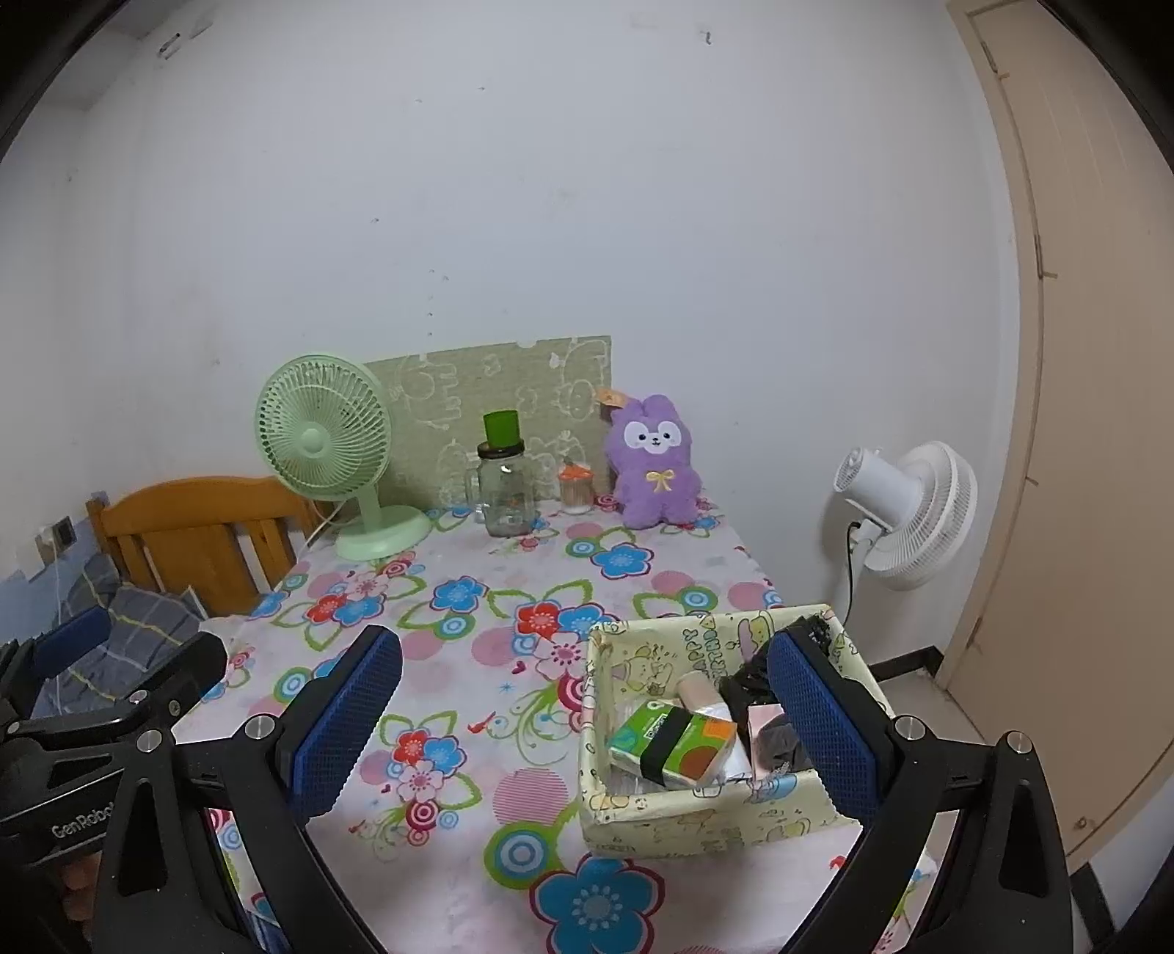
To grasp the purple plush rabbit, what opening width is needed in millimeters? Leave out the unit. 120
Calculate the distance from the pale yellow fabric box at (642, 657) to the purple plush rabbit at (646, 445). (in millimeters) Leave out the unit. 419
What's the distance between the white fan at (919, 505) and the green fan at (323, 415) in millimeters? Leave out the unit. 957
Give me the depth of the green fan at (323, 415). (in millimeters) Leave out the unit. 524
